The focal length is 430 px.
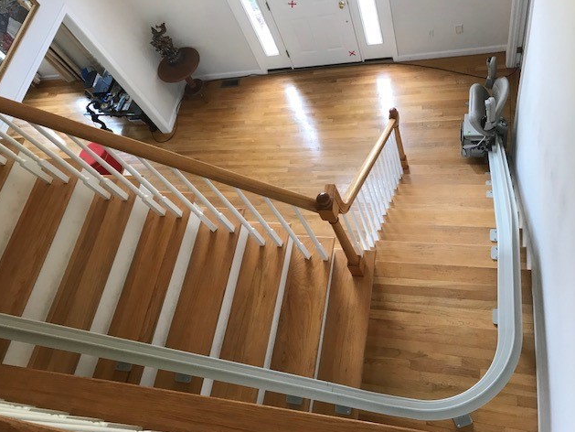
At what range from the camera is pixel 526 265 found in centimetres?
279

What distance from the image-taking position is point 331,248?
2589mm

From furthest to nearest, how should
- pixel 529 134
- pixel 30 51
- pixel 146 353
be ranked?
1. pixel 30 51
2. pixel 529 134
3. pixel 146 353

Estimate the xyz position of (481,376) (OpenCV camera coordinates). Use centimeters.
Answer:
(108, 89, 241)

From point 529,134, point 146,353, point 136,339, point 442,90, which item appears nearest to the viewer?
point 146,353

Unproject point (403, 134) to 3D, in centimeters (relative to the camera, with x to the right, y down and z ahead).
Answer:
(119, -84, 444)

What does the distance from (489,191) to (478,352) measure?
1515mm

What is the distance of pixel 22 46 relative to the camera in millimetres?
3557

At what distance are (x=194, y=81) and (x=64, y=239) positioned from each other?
11.9ft

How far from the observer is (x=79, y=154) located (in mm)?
4450

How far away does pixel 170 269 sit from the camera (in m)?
2.45

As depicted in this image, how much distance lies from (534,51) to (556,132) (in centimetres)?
107

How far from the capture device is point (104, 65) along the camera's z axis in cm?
459

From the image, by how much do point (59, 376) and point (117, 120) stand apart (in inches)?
191

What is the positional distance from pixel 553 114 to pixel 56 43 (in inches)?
234

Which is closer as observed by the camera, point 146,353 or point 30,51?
point 146,353

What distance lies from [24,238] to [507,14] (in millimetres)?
4602

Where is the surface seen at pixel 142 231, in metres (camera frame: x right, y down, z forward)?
(-0.87, 0.09, 2.60)

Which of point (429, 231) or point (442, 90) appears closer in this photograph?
point (429, 231)

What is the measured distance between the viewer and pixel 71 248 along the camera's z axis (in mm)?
2524

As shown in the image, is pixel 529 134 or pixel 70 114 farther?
pixel 70 114

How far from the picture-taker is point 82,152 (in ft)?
14.0

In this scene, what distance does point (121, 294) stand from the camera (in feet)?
8.03
